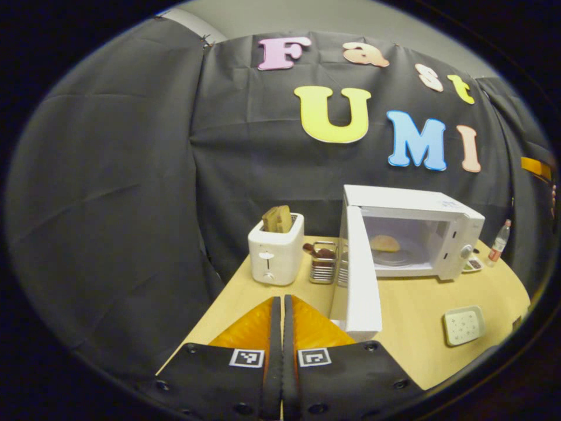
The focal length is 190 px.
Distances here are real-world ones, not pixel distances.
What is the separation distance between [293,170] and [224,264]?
0.706m

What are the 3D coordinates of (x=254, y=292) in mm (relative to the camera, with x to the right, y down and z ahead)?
(-76, 270, 495)

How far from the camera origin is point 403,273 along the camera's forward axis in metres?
0.483

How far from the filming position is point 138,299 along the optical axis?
468mm

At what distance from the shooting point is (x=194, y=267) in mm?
785

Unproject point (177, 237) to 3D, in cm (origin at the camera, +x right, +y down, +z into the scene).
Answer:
(-43.8, 12.6, 70.1)

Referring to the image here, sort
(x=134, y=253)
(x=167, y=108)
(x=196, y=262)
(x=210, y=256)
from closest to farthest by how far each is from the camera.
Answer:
(x=134, y=253), (x=167, y=108), (x=196, y=262), (x=210, y=256)

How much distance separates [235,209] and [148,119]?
0.622 m

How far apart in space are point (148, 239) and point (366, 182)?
944 millimetres

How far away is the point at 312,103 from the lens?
696 mm

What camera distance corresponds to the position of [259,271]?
0.519 meters

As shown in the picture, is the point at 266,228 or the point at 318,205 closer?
the point at 266,228

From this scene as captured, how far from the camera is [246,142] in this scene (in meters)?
0.774

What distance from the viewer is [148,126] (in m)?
0.508

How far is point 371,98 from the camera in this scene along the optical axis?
2.132 ft

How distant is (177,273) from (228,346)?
30.75 inches

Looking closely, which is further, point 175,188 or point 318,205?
point 318,205

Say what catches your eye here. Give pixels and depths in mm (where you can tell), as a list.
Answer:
- toaster [276,255]: 485 mm
- microwave oven [410,202]: 451 mm
- metal caddy [322,263]: 516 mm
- table [422,345]
- food [385,242]: 576 mm
- microwave door [362,280]: 176 mm
